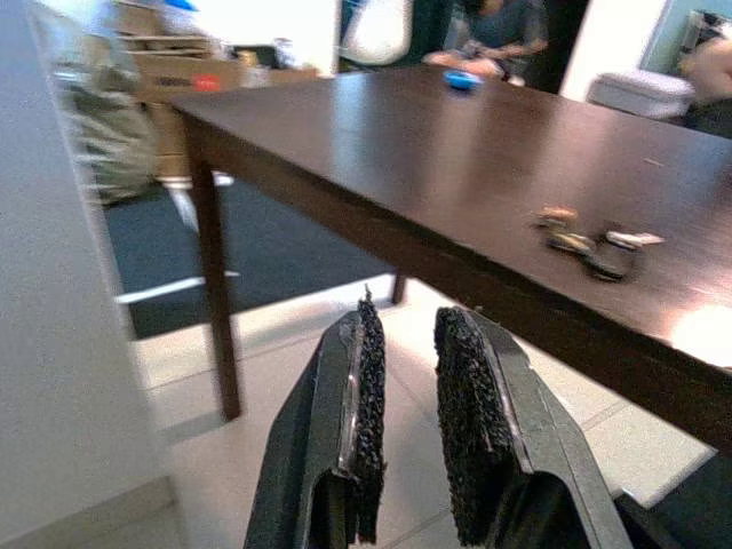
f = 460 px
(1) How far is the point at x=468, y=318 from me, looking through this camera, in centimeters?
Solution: 9.6
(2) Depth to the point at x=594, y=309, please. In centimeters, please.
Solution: 31.3
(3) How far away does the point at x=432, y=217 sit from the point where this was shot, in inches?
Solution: 15.8
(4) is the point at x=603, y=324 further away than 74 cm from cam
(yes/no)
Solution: no
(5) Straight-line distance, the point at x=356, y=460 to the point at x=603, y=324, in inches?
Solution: 11.4
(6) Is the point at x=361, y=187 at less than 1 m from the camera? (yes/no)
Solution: yes
